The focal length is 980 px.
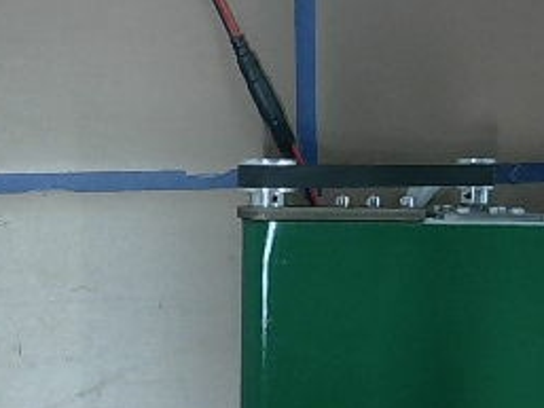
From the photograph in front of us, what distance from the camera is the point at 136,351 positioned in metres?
0.50

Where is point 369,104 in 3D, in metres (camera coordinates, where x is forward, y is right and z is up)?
(0.504, 0.049, 0.050)

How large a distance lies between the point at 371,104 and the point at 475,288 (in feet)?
0.38

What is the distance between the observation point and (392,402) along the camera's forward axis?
1.443 feet

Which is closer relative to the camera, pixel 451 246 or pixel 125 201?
pixel 451 246

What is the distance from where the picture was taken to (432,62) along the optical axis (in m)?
0.51

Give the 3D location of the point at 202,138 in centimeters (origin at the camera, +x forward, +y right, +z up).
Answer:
(49.9, -3.6, 3.3)

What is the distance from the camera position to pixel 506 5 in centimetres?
50.6

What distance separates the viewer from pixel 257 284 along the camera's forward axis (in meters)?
0.43

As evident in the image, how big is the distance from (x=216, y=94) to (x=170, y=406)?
164 mm

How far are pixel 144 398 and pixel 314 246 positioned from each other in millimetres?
138

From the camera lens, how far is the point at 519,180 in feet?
1.68

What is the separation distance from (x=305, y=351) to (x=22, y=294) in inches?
6.18

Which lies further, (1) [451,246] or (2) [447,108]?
(2) [447,108]

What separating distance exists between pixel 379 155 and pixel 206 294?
114 millimetres

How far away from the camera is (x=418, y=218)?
1.427ft

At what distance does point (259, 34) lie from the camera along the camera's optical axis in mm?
498

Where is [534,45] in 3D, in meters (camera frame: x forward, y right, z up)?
(0.508, 0.132, 0.080)

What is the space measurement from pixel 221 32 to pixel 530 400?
230mm

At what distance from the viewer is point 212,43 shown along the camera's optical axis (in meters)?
0.50
